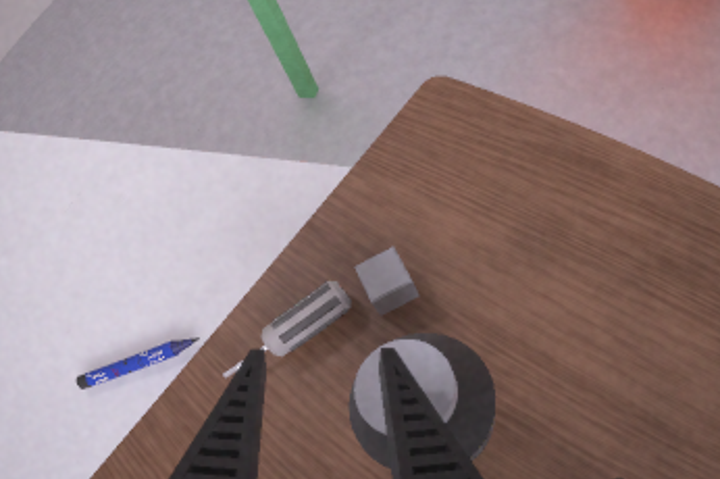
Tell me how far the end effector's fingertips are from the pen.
22.3 centimetres
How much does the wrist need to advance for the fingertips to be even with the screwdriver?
10.8 centimetres
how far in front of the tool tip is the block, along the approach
11.0 centimetres
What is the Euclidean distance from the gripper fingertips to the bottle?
3.5 centimetres
